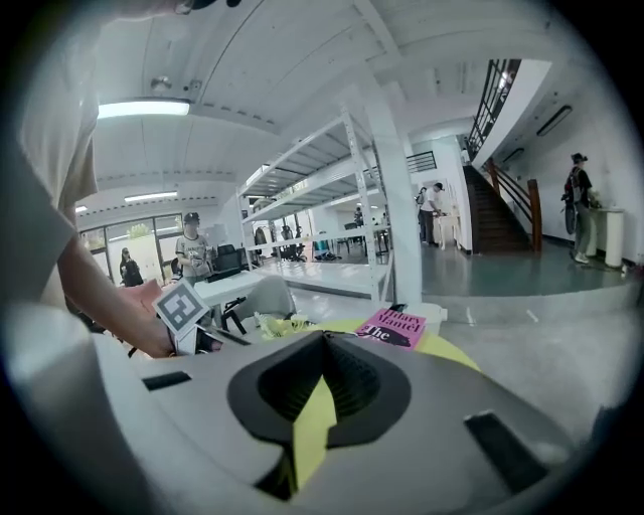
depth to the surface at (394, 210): 4.1 feet
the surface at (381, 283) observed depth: 4.1 feet
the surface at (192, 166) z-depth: 7.6 feet
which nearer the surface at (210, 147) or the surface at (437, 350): the surface at (437, 350)
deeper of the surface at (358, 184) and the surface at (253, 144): the surface at (253, 144)
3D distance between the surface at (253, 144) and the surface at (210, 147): 2.5 feet
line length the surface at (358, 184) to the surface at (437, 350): 3.2 feet
